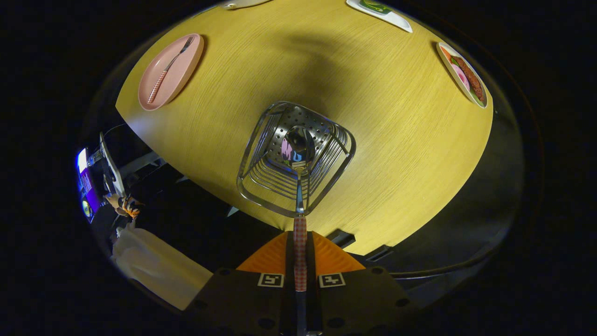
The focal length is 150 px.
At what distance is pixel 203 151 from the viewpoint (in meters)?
0.22

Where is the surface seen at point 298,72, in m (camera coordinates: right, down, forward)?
(-0.004, -0.154, 0.158)

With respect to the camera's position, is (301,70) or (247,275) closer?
(247,275)

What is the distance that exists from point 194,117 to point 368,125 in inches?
10.67

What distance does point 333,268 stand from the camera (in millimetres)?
80

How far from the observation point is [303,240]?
0.12 metres

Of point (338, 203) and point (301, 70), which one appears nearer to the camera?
point (301, 70)

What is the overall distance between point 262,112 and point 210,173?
0.493 feet

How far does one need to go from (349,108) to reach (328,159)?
0.283ft

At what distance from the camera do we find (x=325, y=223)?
271mm

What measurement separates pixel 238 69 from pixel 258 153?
0.500 feet

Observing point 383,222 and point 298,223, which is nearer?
point 298,223

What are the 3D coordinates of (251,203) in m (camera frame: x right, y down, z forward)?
(-0.092, 0.062, 0.262)

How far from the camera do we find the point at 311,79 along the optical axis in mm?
163

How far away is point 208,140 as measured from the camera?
0.21 meters

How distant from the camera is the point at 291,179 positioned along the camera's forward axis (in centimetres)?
22.7

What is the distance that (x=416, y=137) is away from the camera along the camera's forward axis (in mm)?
185
